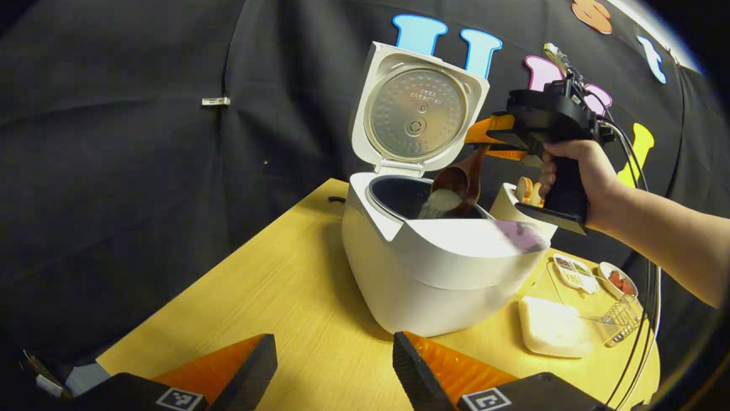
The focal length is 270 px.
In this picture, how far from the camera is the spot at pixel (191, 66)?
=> 21.3 inches
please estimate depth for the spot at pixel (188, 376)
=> 3.0 inches
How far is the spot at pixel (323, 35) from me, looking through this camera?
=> 26.0 inches
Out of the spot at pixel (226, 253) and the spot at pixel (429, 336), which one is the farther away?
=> the spot at pixel (226, 253)
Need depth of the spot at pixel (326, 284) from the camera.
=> 16.1 inches
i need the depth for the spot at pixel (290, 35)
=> 26.2 inches
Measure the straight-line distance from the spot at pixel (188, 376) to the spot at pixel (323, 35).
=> 35.1 inches
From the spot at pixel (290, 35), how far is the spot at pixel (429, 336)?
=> 36.7 inches
